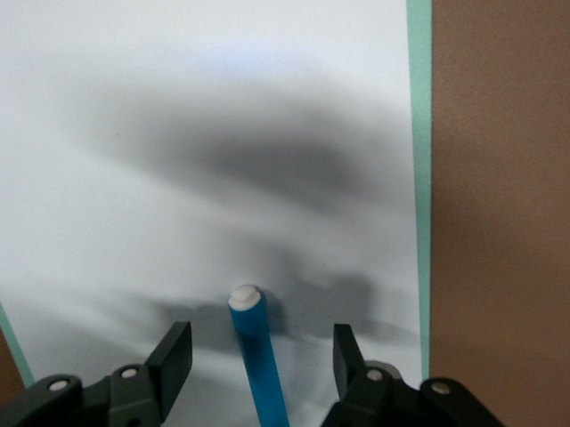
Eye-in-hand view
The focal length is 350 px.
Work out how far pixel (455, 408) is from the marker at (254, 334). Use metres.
0.091 metres.

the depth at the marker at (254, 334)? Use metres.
0.161 metres.

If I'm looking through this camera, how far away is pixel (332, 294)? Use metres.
0.168 metres.

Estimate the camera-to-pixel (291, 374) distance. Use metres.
0.183 metres.

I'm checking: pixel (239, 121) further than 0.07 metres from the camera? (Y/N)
Y.

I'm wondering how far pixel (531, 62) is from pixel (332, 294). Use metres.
0.130 metres.

